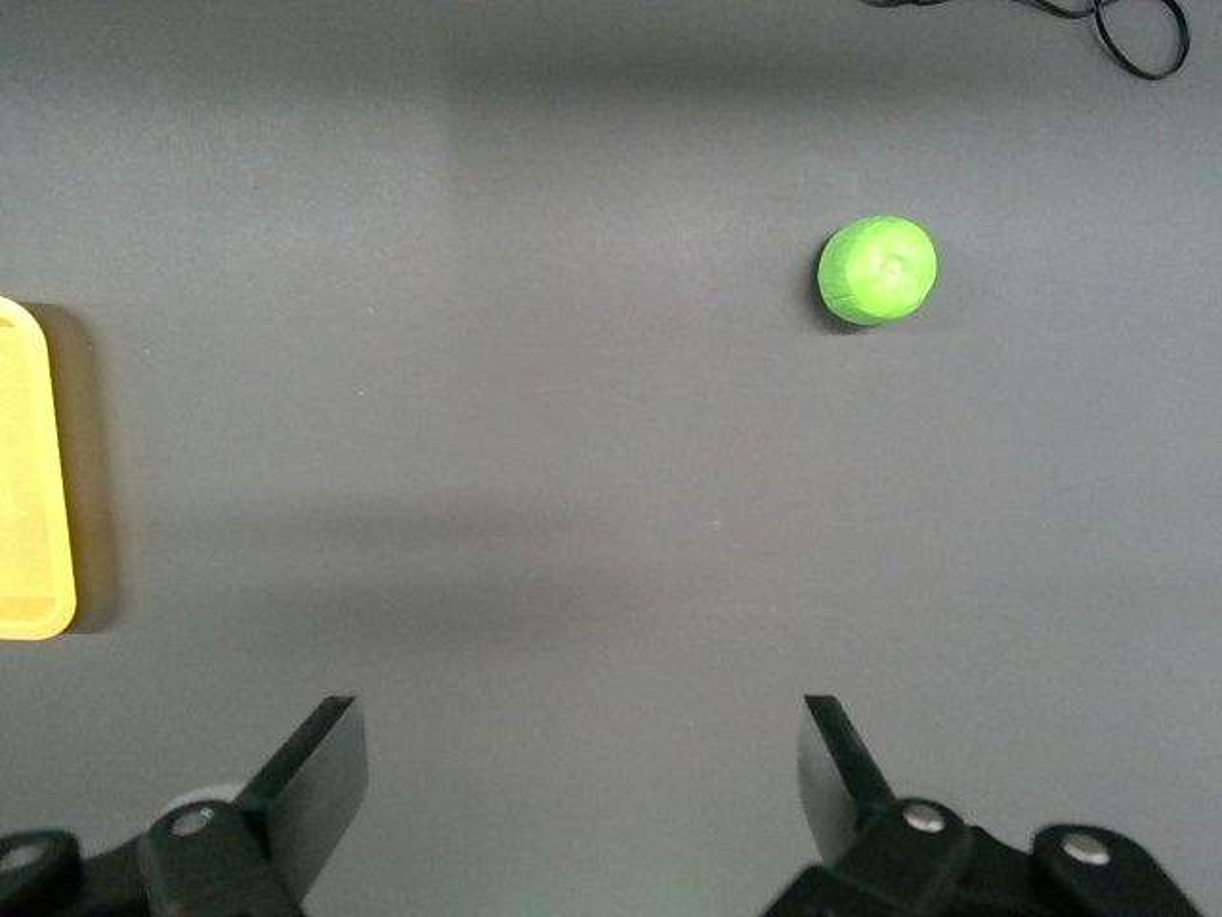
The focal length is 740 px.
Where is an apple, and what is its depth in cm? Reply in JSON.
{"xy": [879, 270], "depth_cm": 47.4}
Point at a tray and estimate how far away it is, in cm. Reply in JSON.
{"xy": [35, 476], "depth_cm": 57.2}
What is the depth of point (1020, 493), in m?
0.572
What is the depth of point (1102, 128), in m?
0.519
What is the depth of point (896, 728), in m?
0.613
